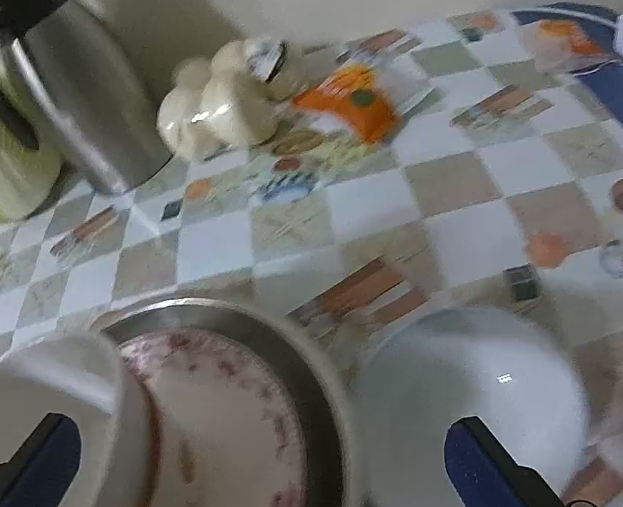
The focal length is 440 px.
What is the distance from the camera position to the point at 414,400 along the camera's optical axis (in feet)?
0.716

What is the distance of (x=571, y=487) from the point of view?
185 millimetres

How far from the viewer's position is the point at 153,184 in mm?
445

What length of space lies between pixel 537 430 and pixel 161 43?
535 mm

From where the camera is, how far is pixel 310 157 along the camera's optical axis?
1.292ft

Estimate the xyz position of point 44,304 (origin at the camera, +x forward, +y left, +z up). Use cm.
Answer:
(37.9, 26.6, -4.8)

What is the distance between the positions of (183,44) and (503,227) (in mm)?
418

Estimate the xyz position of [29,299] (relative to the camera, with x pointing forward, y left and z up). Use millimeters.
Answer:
(393, 296, -44)

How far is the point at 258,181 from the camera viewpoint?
0.391 m

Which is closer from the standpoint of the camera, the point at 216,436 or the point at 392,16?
the point at 216,436

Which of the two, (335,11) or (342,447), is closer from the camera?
(342,447)

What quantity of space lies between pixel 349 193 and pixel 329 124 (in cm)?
10.2

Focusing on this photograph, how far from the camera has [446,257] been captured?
293 mm

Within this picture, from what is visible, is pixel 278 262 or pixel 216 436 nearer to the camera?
pixel 216 436

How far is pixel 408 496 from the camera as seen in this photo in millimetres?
181

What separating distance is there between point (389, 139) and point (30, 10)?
355mm

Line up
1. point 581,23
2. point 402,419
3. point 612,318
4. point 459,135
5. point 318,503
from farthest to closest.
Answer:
point 581,23, point 459,135, point 612,318, point 402,419, point 318,503

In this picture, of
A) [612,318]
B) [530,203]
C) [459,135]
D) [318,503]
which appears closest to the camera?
[318,503]

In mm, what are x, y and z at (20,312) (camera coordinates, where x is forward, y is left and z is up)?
(385, 304, -57)

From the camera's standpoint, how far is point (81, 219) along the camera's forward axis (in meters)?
0.451

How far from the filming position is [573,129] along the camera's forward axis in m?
0.331

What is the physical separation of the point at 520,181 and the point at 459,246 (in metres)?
0.081

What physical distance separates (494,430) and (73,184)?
53.7 cm
